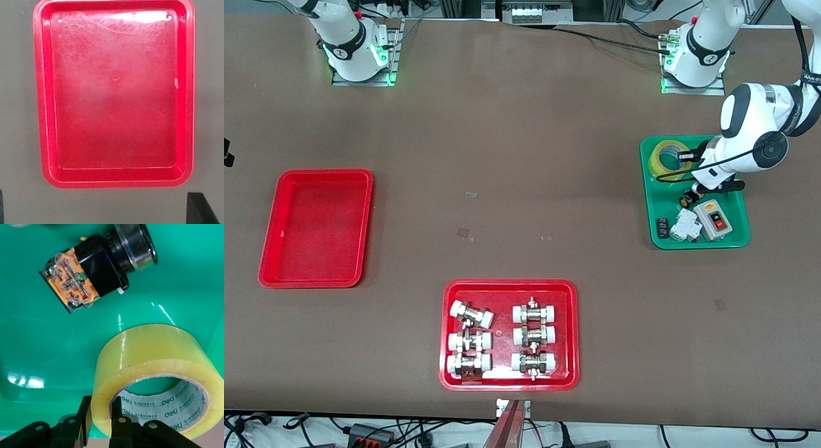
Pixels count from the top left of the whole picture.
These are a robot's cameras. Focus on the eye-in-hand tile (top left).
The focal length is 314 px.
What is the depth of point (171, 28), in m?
0.54
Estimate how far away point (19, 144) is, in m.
0.58
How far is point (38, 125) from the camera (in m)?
0.57
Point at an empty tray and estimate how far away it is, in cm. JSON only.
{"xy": [113, 108], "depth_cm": 56.3}
